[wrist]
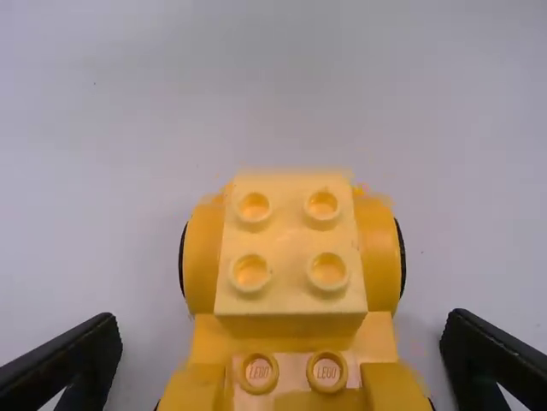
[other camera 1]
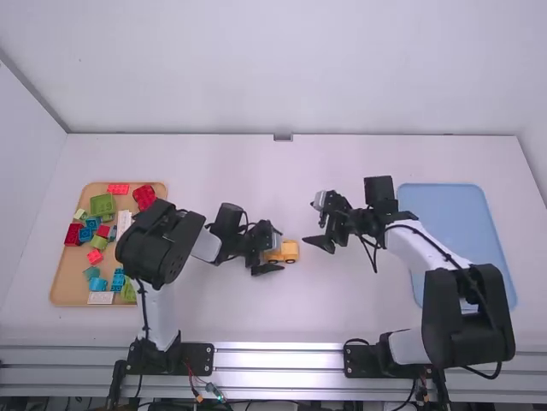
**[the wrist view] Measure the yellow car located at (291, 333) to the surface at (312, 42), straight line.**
16.6 cm.

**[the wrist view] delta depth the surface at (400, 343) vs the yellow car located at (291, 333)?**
2.3 cm.

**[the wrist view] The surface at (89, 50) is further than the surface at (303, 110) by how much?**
3.5 cm.

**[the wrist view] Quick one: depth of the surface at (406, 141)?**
14.5 cm.

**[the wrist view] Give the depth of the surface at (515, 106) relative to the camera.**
15.4 cm.

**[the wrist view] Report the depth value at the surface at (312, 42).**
18.8 cm.

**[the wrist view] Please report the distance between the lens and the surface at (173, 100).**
16.5 cm.

